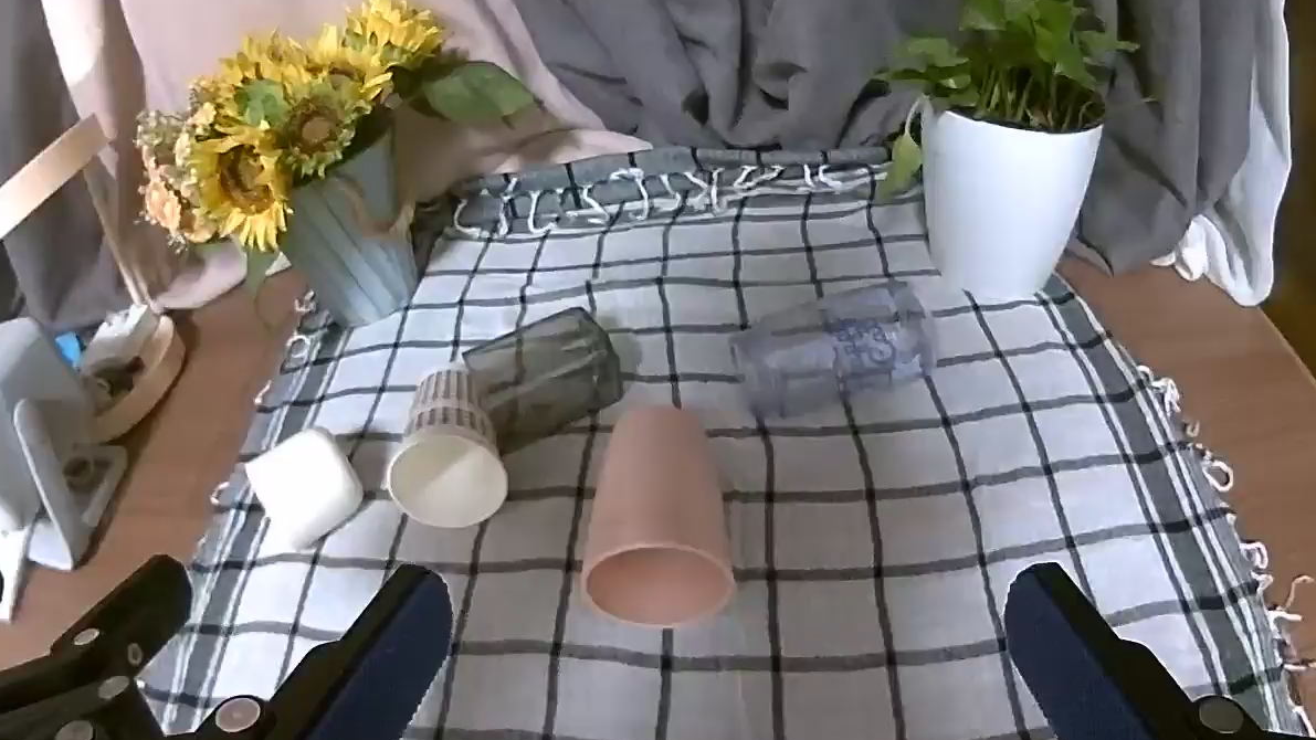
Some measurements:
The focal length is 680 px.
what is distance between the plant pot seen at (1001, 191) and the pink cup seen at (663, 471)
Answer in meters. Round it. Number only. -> 0.31
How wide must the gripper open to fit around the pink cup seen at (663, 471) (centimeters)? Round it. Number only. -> 7
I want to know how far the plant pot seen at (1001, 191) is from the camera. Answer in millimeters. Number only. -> 448
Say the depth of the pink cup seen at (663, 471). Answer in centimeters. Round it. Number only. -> 35
